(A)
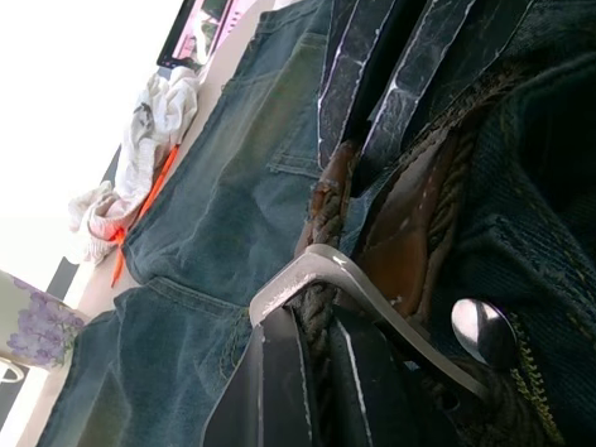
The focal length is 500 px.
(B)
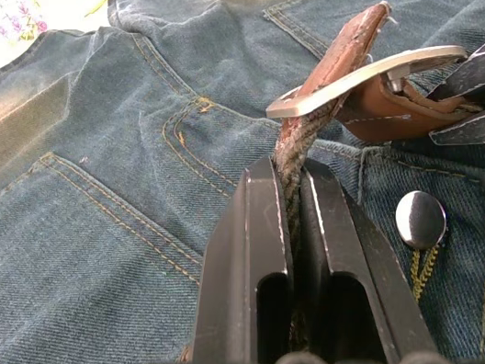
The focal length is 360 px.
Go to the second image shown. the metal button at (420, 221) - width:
14 mm
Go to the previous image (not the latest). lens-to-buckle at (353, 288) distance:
89 mm
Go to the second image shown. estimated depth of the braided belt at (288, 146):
77 mm
